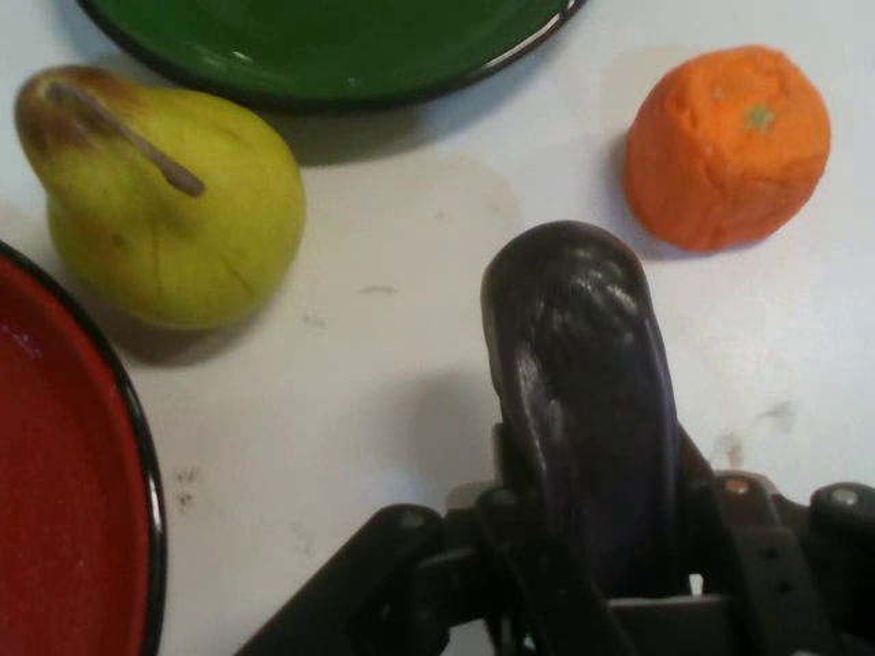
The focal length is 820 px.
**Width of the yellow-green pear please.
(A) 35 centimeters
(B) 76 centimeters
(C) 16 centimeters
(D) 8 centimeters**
(D) 8 centimeters

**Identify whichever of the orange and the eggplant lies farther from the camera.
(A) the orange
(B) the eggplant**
(A) the orange

